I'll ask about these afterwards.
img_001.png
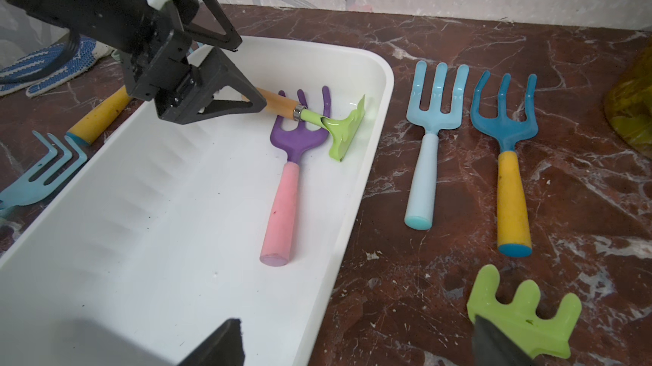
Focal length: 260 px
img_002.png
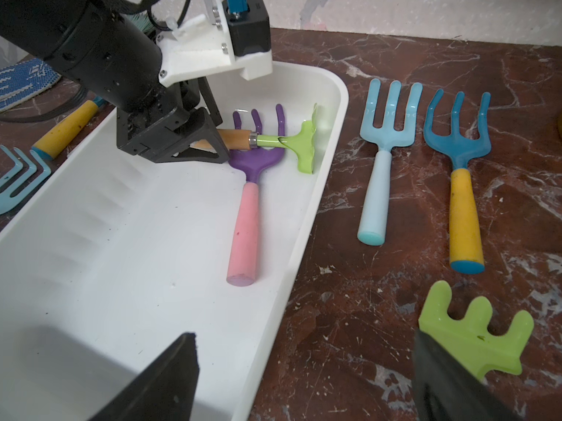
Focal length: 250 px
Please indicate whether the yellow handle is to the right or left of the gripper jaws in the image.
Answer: right
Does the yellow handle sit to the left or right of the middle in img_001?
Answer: right
